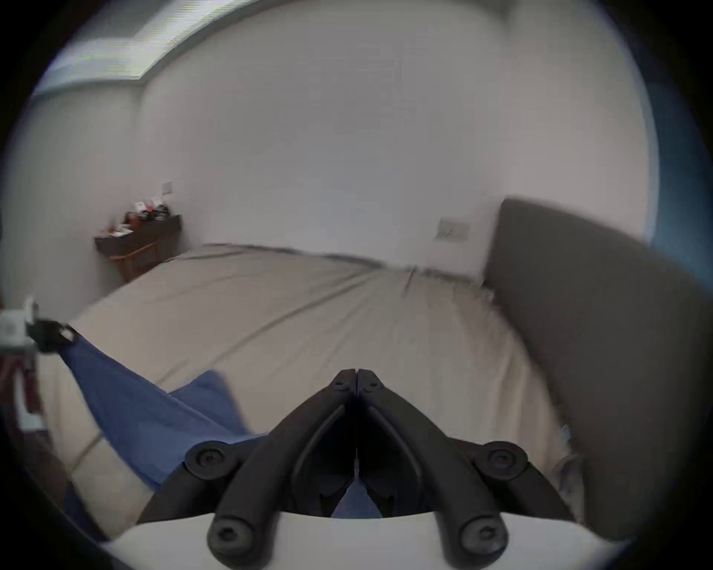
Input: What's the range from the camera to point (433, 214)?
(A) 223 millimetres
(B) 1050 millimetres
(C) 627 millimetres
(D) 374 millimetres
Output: B
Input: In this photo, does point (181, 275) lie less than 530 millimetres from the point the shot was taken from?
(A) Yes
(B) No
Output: B
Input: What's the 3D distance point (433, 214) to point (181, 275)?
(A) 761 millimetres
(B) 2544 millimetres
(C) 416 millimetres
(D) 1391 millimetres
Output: D
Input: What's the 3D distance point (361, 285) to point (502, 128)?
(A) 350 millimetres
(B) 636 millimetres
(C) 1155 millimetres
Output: C
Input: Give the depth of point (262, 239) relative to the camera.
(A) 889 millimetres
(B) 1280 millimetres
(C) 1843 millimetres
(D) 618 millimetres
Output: B
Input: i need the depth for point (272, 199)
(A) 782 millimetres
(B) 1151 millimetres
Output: B
